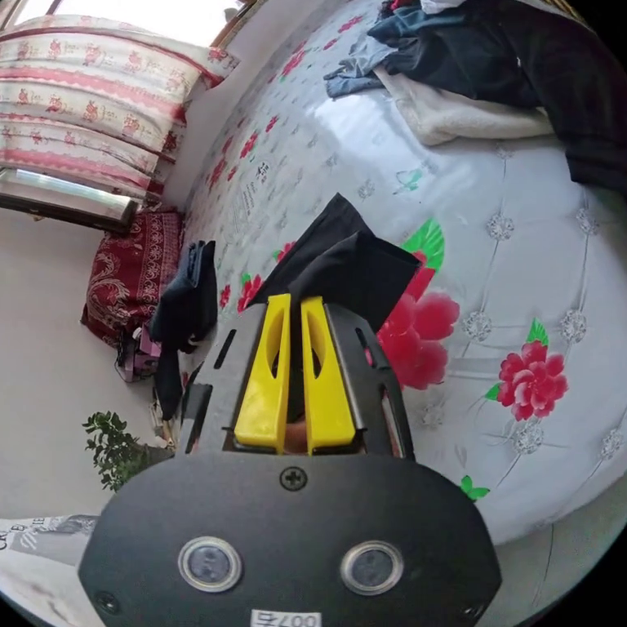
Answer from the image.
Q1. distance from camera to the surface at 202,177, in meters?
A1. It's 1.326 m away.

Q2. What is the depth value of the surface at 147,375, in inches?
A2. Estimated at 46.1 in.

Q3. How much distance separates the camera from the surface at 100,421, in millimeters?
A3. That's 631 mm.

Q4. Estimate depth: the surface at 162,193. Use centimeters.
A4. It's about 134.9 cm away.

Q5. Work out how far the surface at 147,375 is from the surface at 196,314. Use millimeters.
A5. I'd say 897 mm.

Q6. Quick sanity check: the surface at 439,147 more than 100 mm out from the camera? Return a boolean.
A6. True

